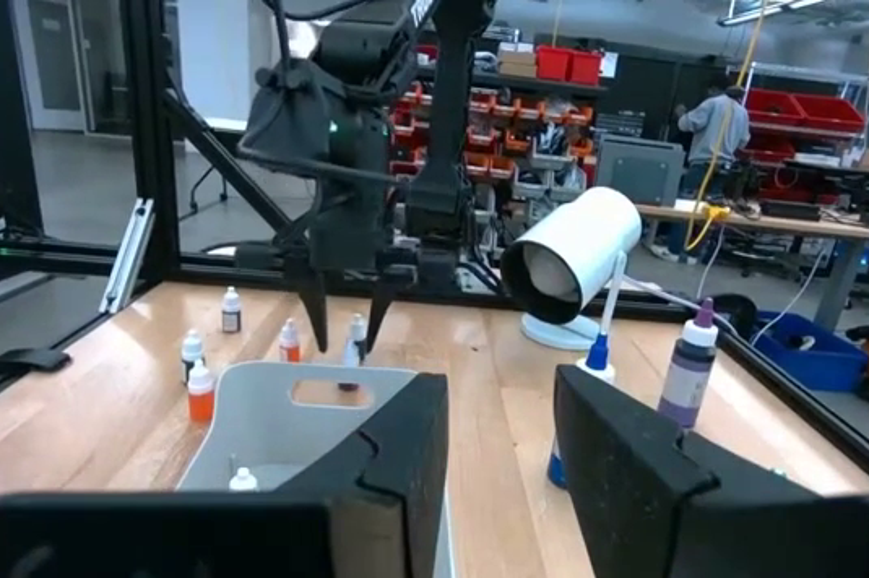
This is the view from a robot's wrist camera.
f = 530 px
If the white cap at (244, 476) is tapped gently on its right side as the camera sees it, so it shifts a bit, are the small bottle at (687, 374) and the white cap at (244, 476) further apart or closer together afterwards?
further apart
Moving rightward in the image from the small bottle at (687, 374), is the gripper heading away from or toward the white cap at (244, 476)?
away from
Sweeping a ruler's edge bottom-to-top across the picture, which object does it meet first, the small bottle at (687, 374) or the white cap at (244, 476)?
the white cap
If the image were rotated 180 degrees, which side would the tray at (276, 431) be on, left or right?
right
